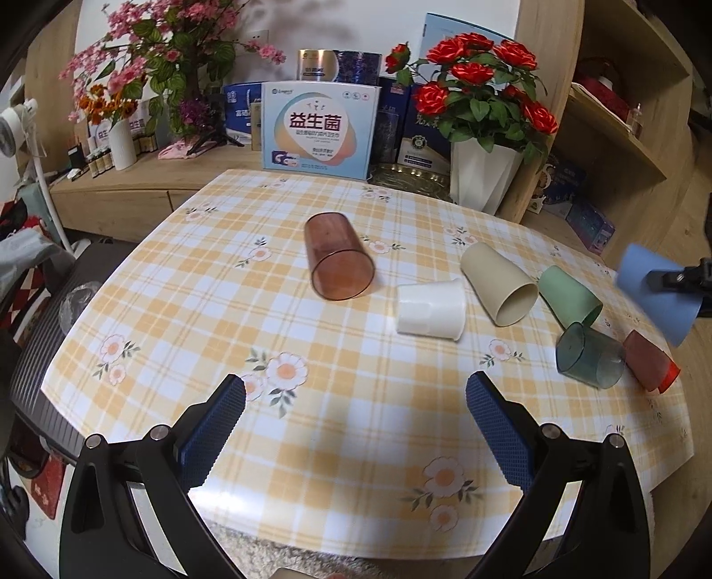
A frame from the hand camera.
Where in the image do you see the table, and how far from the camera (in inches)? <312, 468>, 7 inches
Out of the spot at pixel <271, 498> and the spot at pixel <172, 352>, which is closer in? spot at pixel <271, 498>
